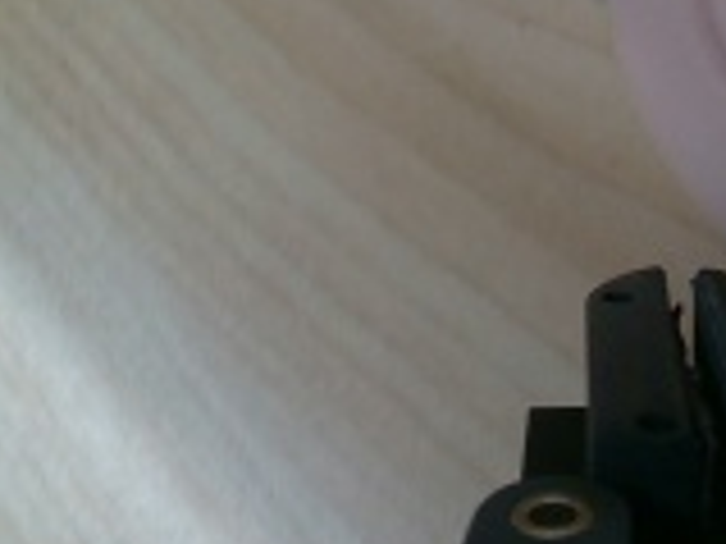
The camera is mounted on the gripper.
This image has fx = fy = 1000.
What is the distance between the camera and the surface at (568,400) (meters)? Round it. Maybe 0.13 m.
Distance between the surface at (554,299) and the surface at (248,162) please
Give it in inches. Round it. Straight line: 2 in.
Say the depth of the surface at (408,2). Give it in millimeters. Looks like 146 mm.
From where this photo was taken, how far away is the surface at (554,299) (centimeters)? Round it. Looks like 13 cm.
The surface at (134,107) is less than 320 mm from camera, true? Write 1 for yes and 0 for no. 1
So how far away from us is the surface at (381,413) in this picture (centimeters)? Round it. That's 13 cm.
